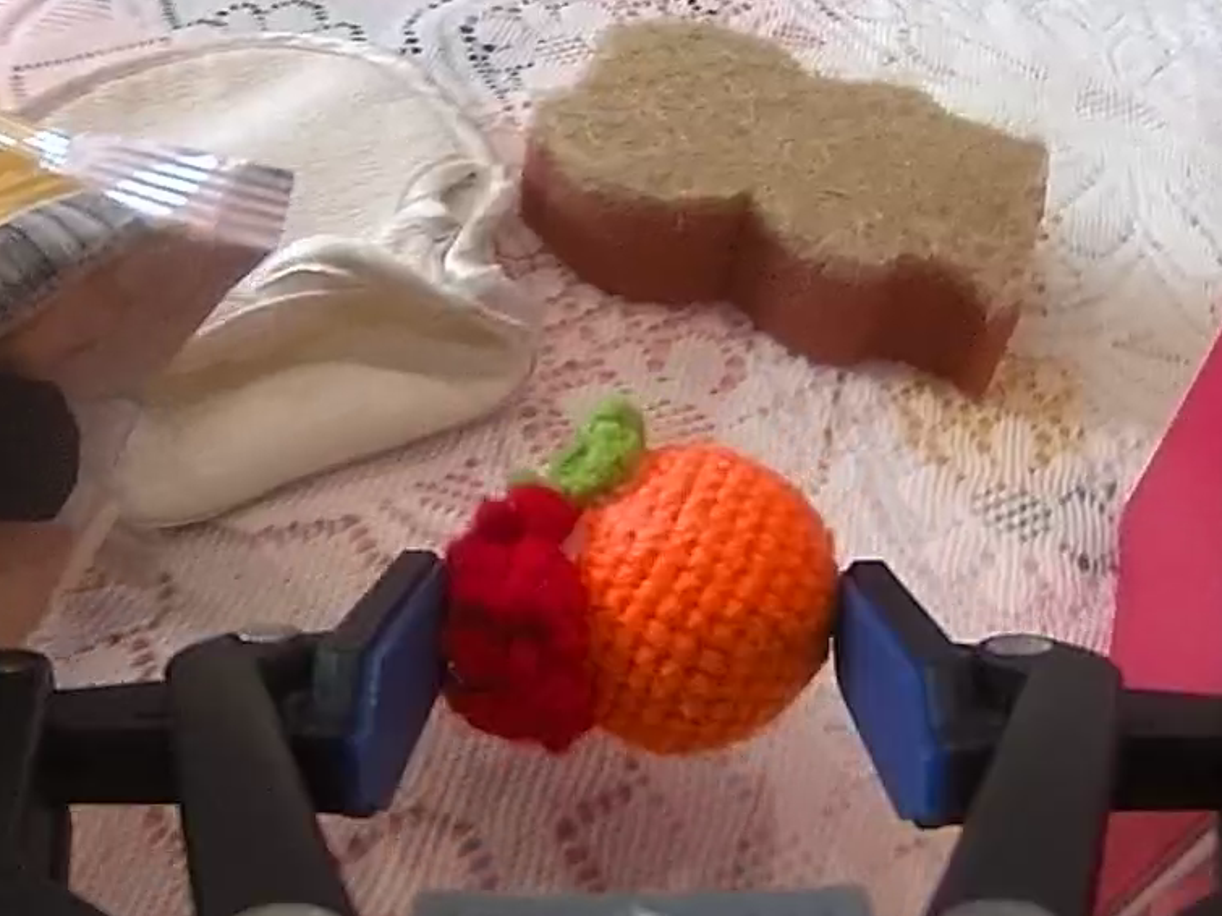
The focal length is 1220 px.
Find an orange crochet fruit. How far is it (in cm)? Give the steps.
Location: (706, 568)
Opposite edges: (693, 446), (727, 745)
Span in pixels = √((727 − 693)² + (745 − 446)²) = 301 px
Actual span ≈ 3.2 cm
Distance = focal length × actual span ÷ span in pixels = 1220 × 3.2 ÷ 301 = 13.0 cm
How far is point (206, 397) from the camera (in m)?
0.217
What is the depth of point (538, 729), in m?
0.121
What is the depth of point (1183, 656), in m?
0.170
